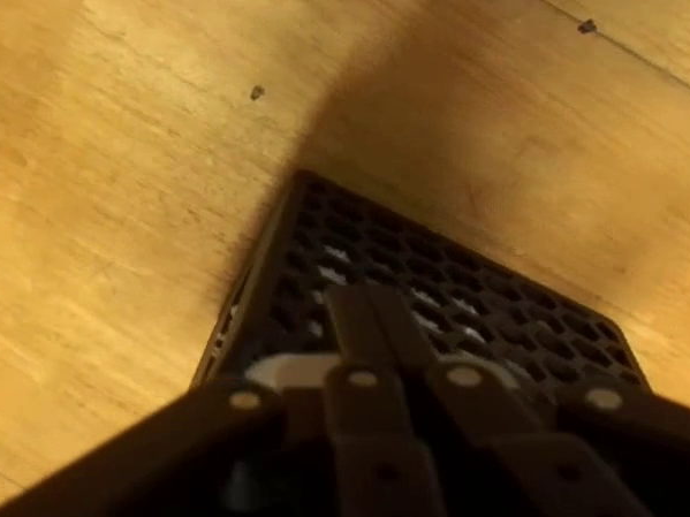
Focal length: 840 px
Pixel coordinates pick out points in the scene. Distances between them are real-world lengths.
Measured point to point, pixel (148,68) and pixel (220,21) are 3.4 centimeters apart.
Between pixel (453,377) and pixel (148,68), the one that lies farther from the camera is pixel (148,68).
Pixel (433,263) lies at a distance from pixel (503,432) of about 18.4 centimeters.
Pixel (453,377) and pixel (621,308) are 22.3 centimeters apart.
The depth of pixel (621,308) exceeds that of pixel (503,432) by 22.2 centimeters.
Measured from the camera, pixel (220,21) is 30.3 centimeters away.
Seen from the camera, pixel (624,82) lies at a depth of 30.5 centimeters.
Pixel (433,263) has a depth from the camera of 30.0 centimeters.
